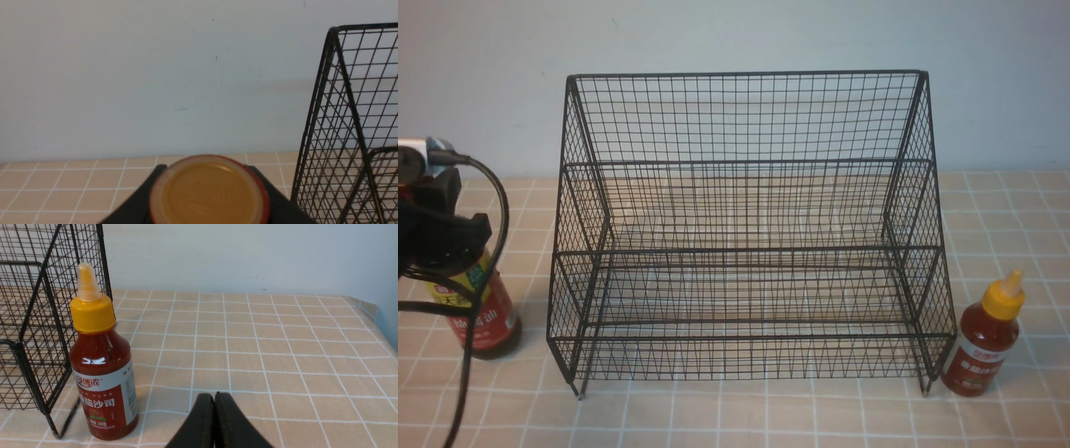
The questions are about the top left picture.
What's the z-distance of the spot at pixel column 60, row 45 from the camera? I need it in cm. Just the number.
35.1
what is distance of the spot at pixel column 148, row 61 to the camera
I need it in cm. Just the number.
36.3
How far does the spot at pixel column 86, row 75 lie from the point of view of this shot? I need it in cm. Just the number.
37.7
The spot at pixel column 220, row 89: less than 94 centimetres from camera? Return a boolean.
true
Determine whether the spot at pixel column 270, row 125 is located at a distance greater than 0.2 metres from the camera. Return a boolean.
true
